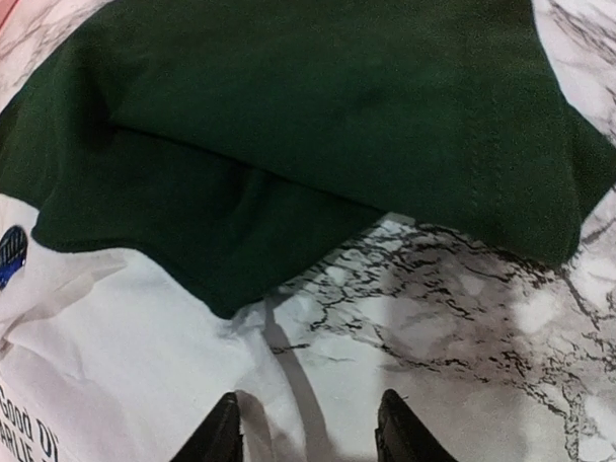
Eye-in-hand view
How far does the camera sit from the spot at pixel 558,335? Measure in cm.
8.4 cm

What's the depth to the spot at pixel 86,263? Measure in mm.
116 mm

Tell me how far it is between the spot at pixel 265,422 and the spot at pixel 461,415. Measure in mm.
61 mm

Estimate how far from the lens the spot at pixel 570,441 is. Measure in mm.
78 mm

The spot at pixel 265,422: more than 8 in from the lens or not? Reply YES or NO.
NO

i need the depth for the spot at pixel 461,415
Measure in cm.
9.1 cm

